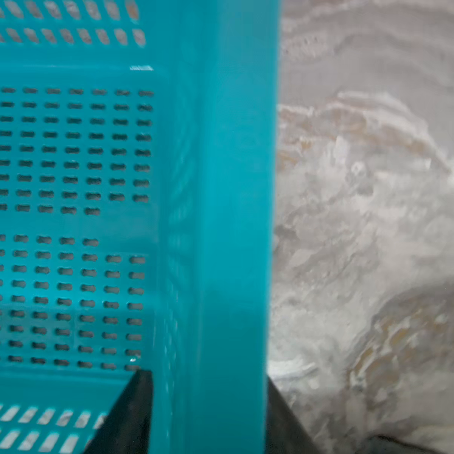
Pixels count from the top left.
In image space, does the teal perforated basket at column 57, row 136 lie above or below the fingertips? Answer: above
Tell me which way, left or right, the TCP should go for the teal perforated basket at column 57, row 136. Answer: left
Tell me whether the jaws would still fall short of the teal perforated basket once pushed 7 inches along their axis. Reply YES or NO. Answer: NO
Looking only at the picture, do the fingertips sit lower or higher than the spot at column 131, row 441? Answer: higher
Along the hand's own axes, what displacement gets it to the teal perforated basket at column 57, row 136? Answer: 3.2 inches to the left; 2.6 inches up; 3.6 inches forward
